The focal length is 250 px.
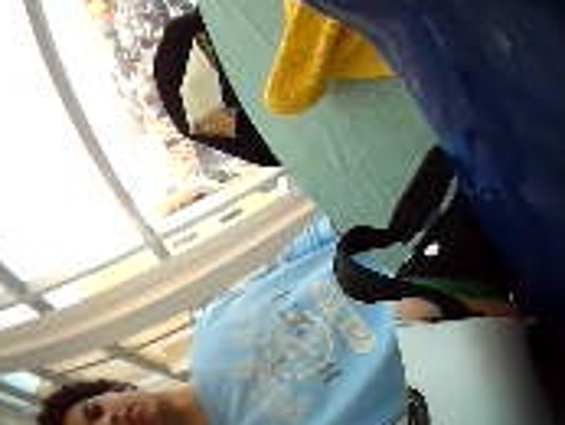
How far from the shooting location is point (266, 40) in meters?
0.294

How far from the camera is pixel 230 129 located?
75.6cm

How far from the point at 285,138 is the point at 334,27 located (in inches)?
10.09

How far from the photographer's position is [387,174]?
26.5 centimetres

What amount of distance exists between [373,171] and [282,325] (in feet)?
1.032

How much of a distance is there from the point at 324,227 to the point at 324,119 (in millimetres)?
333

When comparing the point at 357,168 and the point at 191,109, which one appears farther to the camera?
the point at 191,109

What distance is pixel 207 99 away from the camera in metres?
0.671

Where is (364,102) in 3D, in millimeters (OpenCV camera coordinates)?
(84, -105, 230)

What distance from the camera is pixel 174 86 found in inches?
28.66

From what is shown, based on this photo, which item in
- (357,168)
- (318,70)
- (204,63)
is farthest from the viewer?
(204,63)

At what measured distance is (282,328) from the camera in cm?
44.6

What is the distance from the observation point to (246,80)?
405 mm

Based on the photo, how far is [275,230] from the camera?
5.527ft

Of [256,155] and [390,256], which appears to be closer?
[390,256]

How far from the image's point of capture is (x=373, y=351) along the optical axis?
0.360 m

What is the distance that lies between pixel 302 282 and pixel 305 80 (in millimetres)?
388

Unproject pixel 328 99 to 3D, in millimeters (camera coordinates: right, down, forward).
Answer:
(55, -128, 271)

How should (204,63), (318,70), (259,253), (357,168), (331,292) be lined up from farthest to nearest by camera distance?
1. (259,253)
2. (204,63)
3. (331,292)
4. (357,168)
5. (318,70)

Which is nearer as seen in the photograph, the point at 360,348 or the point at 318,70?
the point at 318,70

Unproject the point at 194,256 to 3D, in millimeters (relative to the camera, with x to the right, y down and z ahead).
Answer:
(-566, 310, 1645)

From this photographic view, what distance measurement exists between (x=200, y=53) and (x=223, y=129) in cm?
24.7

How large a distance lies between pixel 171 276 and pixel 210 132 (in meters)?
1.192
